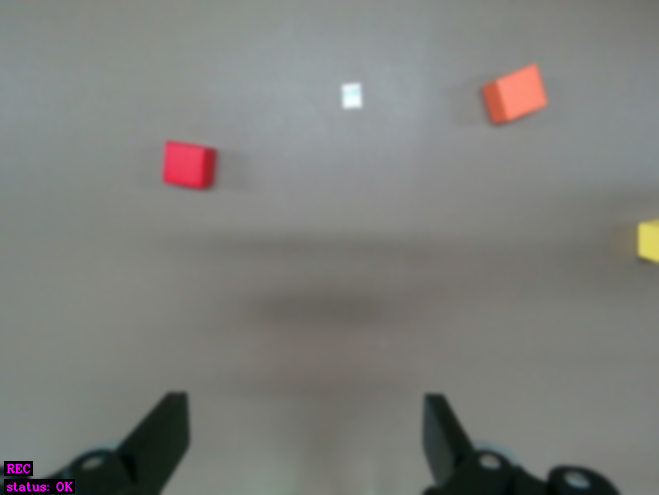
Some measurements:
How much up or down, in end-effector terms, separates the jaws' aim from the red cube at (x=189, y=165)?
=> That's 13.9 centimetres up, gripper frame.
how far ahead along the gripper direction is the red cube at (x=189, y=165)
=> 33.8 centimetres ahead.
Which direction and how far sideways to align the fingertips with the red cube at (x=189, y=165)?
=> About 16.7 centimetres to the left.
